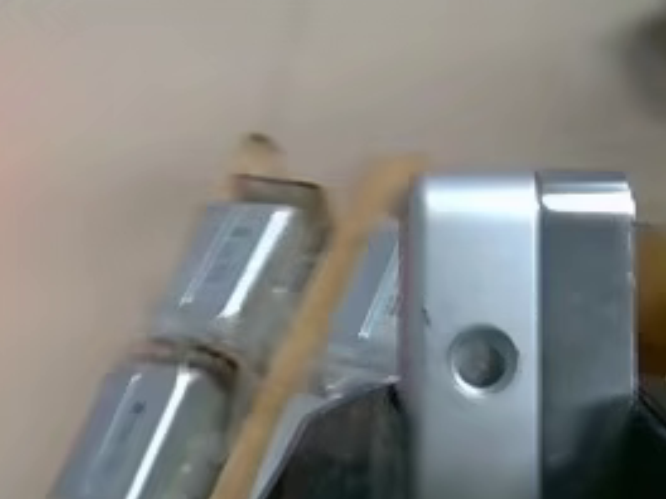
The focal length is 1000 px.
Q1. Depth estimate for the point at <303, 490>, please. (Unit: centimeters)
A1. About 7.8 cm from the camera.

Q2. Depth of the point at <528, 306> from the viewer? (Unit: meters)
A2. Its depth is about 0.092 m.

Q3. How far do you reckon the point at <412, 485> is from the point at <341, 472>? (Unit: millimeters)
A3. 14 mm

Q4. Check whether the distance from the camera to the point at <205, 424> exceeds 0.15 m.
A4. Yes.

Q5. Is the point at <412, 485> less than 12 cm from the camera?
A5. Yes.

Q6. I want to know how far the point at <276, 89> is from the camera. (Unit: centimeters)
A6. Maybe 33.3 cm.

